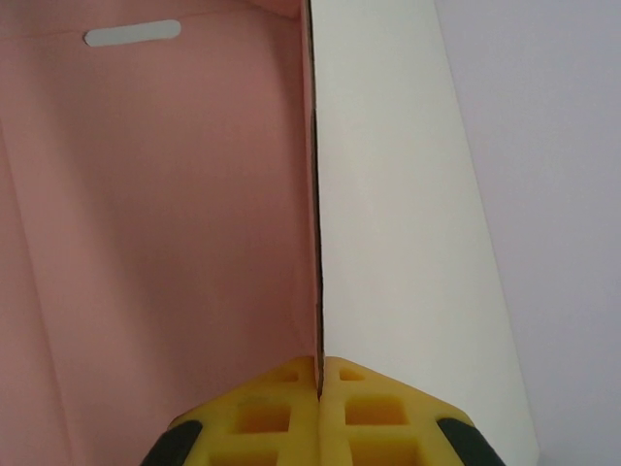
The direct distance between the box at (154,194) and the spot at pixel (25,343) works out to 7 centimeters.
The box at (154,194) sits 16 centimeters from the camera.
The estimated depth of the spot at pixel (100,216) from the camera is 15 centimeters.
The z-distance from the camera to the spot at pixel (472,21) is 40 centimeters.
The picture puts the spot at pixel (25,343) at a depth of 13 centimeters.
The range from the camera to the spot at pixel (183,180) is 17 centimeters.
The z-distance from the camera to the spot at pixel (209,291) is 17 centimeters.
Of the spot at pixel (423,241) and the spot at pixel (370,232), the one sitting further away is the spot at pixel (423,241).
